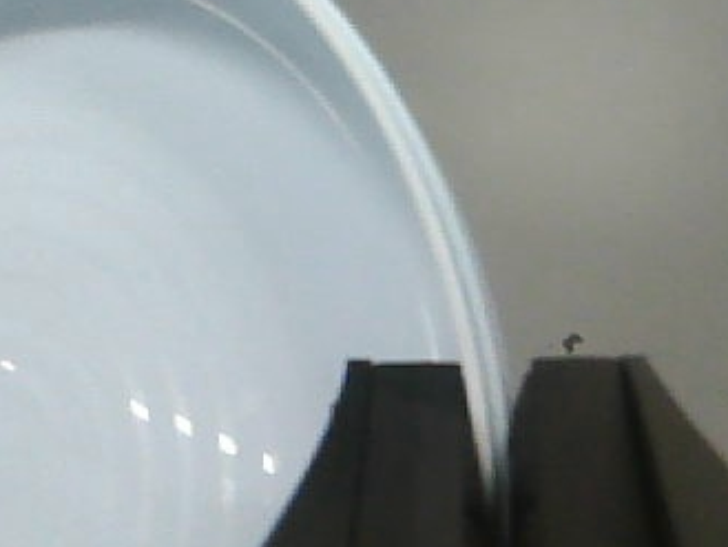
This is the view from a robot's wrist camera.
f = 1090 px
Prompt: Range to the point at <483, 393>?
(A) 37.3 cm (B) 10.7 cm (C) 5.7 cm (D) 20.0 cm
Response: B

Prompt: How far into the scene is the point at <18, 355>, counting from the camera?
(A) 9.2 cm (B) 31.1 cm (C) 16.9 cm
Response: C

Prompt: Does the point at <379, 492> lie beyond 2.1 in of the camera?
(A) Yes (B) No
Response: A

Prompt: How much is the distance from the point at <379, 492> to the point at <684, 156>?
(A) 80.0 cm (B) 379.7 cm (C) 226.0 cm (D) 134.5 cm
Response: D

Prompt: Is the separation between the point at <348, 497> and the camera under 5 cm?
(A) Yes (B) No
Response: B

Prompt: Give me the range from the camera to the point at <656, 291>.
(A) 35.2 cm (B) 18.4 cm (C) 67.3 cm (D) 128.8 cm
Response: D

